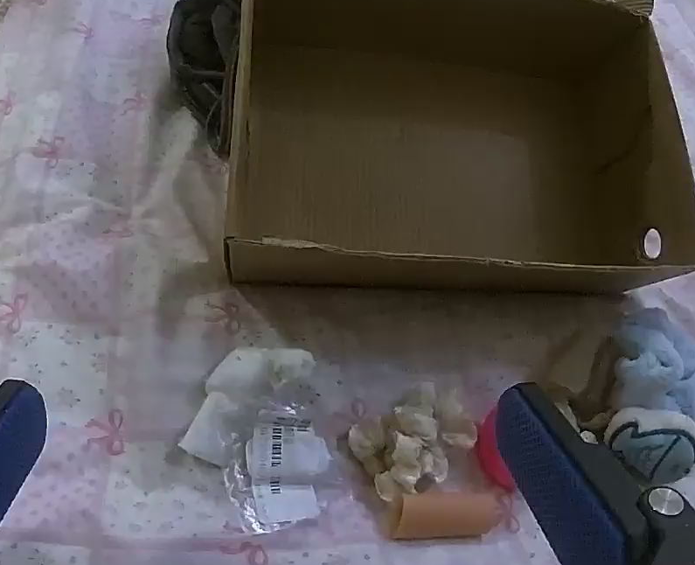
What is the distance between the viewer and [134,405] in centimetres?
25.3

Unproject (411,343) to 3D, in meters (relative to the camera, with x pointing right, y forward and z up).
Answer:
(0.037, 0.304, -0.035)

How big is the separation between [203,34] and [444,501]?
1.165 feet

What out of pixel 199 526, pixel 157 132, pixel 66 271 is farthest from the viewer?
pixel 157 132

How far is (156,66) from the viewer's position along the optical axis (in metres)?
0.400

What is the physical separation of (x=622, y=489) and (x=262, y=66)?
1.152ft

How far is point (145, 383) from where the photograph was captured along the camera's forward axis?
0.259 m

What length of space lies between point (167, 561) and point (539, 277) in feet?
0.762

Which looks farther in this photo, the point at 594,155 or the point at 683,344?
the point at 594,155

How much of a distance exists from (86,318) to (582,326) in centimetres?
30.0

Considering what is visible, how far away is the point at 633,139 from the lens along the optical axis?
34.3 centimetres

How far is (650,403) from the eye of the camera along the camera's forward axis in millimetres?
263

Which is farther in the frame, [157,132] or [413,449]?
[157,132]

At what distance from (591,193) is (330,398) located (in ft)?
0.844

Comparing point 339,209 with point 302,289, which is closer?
point 302,289

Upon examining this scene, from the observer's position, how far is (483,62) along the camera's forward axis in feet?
1.250

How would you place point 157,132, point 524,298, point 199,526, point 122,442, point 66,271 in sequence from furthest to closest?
point 157,132 > point 524,298 > point 66,271 > point 122,442 > point 199,526

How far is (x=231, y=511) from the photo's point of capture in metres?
0.227

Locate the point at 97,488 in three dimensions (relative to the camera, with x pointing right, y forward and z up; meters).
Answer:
(-0.113, 0.221, -0.100)

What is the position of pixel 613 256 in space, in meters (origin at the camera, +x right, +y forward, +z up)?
(0.199, 0.368, 0.014)

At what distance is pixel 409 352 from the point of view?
0.302m

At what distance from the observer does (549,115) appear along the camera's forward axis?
39.2 cm

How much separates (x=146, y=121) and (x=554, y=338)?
0.321 metres
